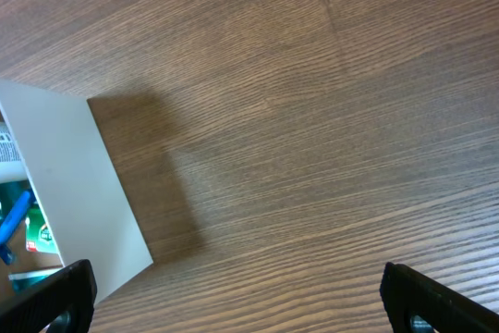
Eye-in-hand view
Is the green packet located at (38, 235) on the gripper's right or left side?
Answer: left
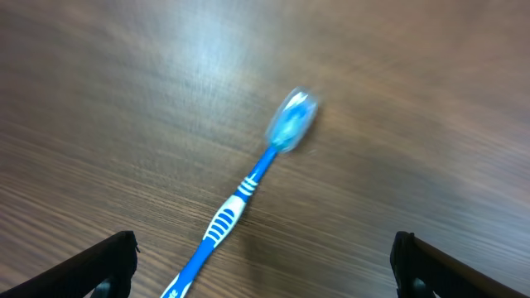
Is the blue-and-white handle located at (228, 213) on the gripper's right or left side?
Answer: left
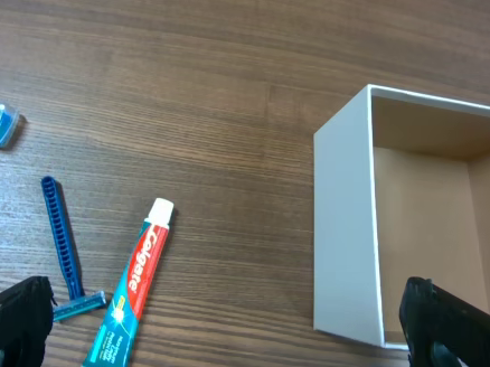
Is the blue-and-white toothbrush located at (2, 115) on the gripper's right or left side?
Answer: left
